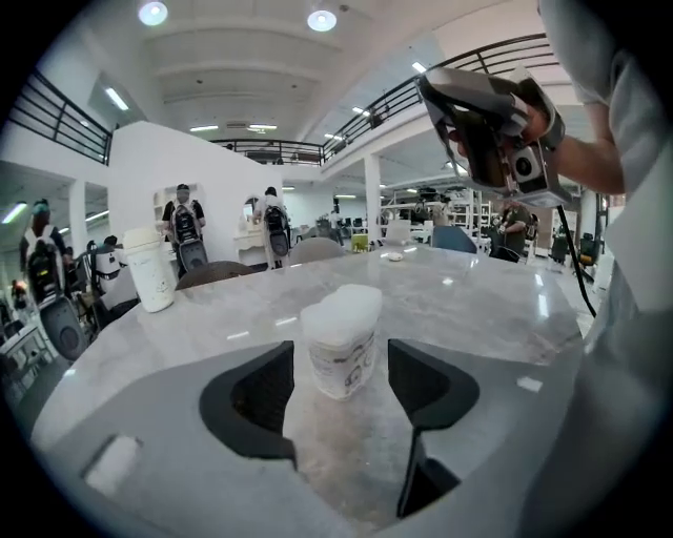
### The surface at (294, 127) vs the surface at (369, 212), which is nearer the lens?
The surface at (369, 212)

### The surface at (435, 238) vs the surface at (253, 157), which is nearer the lens?
The surface at (435, 238)

### The surface at (382, 149) vs the surface at (457, 232), which is nearer the lens?
The surface at (457, 232)

### From where this photo was taken, how far away is the surface at (215, 153)?
225 cm

### From the surface at (382, 149), how far is the surface at (253, 157)?
390 cm

